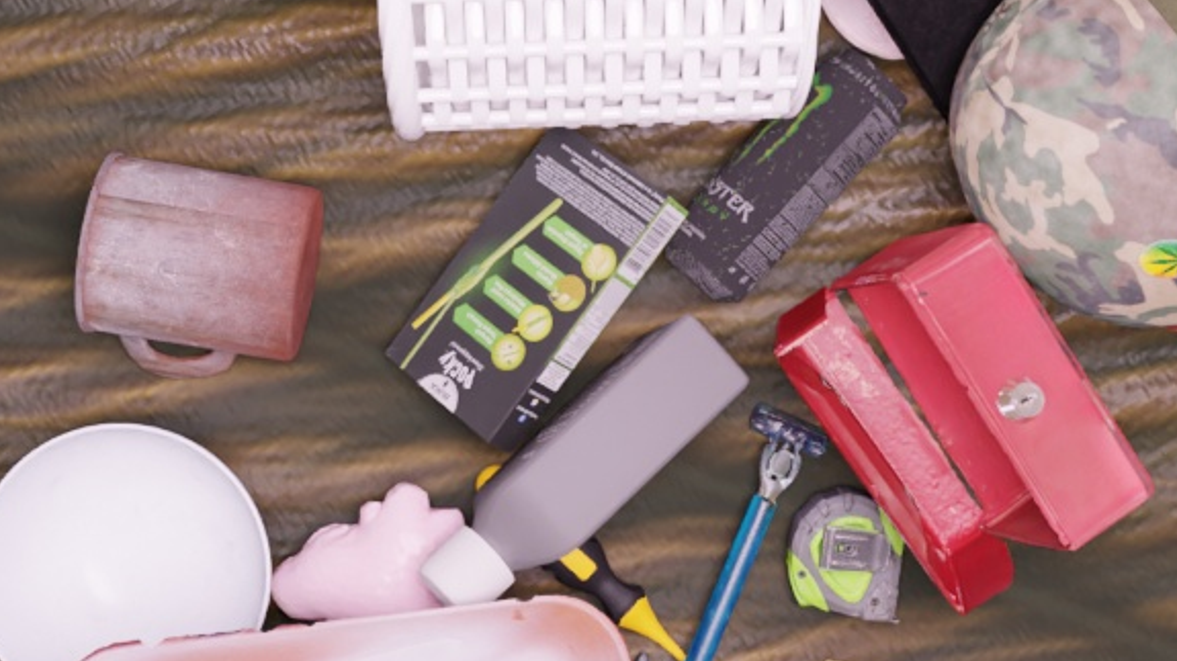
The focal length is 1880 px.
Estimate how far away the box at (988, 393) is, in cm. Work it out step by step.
Edge pixels: (881, 250), (1074, 549)
Physical size ≈ 17.1 cm
Apparent size = √((1074 - 881)² + (549 - 250)²) = 356 px
Distance = focal length × physical size / apparent size = 1880 × 17.1 / 356 = 90.3 cm
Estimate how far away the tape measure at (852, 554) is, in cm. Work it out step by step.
Edge pixels: (846, 486), (846, 617)
Physical size ≈ 6.6 cm
Apparent size = 617 - 486 = 131 px
Distance = focal length × physical size / apparent size = 1880 × 6.6 / 131 = 94.7 cm
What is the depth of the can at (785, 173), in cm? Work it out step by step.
Edge pixels: (881, 71), (687, 278)
Physical size ≈ 14.2 cm
Apparent size = √((881 - 687)² + (278 - 71)²) = 284 px
Distance = focal length × physical size / apparent size = 1880 × 14.2 / 284 = 94.0 cm
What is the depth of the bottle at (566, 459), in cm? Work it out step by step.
Edge pixels: (442, 602), (715, 339)
Physical size ≈ 18.3 cm
Apparent size = √((715 - 442)² + (602 - 339)²) = 379 px
Distance = focal length × physical size / apparent size = 1880 × 18.3 / 379 = 90.8 cm
